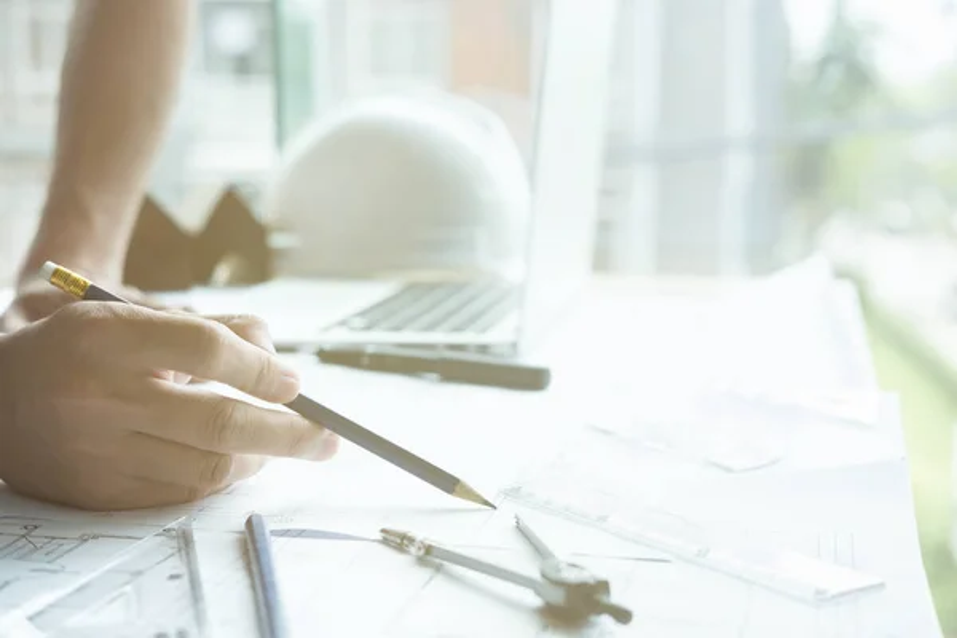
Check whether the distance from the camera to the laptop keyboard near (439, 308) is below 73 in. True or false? true
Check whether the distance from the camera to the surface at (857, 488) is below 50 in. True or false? true
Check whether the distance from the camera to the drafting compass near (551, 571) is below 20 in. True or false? false
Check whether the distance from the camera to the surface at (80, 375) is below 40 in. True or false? true
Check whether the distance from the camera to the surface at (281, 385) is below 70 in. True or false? true
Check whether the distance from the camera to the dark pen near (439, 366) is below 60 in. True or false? true
